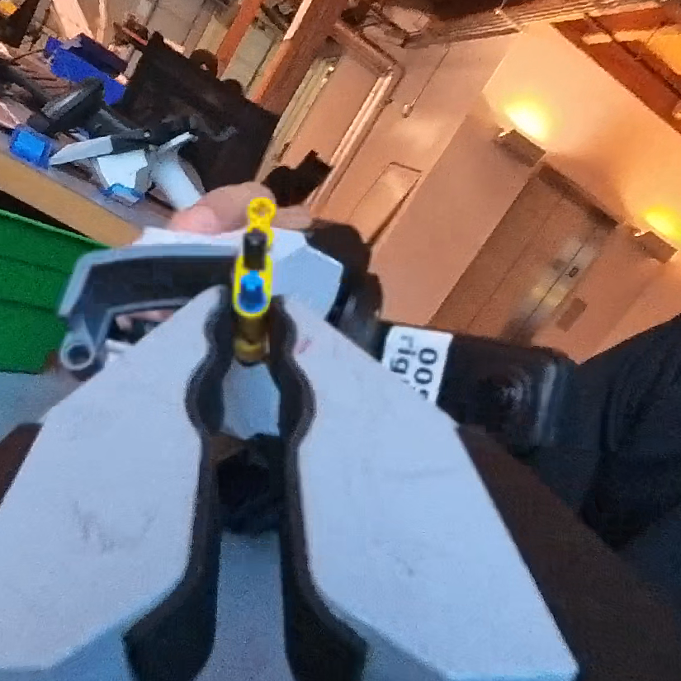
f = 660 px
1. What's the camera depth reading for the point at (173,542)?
7.4 centimetres.
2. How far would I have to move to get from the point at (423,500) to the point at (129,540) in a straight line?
Estimated: 3.6 centimetres.
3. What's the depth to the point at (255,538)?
The point at (255,538) sits about 39.7 centimetres away.
